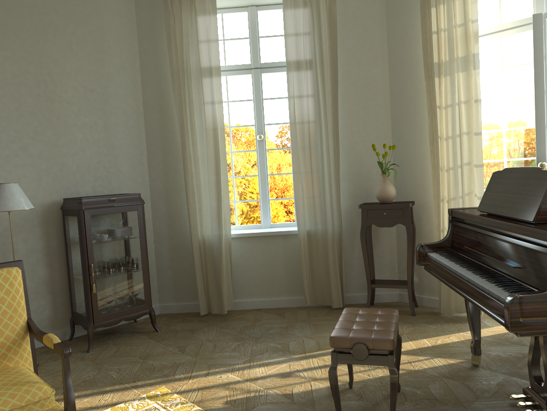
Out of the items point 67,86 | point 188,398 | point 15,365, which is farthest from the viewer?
point 67,86

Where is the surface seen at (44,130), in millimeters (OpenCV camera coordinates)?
(-2183, -709, 4508)

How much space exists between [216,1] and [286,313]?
3.46 metres

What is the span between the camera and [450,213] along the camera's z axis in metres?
3.43

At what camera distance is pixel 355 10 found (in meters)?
5.05

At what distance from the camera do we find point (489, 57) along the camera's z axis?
461 centimetres

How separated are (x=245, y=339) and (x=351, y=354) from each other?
1851 mm

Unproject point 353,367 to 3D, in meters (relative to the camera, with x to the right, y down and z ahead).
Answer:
(0.61, 1.22, 3.57)

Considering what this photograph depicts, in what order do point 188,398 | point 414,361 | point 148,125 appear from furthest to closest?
point 148,125
point 414,361
point 188,398

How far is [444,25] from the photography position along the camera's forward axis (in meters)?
4.38

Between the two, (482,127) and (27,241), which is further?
(482,127)

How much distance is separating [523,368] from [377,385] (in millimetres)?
1071

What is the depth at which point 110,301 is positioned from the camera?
14.4ft

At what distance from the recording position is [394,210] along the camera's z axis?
469 cm

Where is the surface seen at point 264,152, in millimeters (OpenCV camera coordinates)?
(-108, -608, 5473)

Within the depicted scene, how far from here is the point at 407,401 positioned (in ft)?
9.88

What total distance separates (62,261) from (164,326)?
3.93 ft

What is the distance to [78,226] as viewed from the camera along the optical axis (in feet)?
13.9

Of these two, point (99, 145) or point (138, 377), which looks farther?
point (99, 145)

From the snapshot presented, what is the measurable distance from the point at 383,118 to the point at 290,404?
127 inches

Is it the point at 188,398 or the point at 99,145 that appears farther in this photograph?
the point at 99,145

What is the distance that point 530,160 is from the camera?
4.43 m

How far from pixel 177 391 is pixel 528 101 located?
3943mm
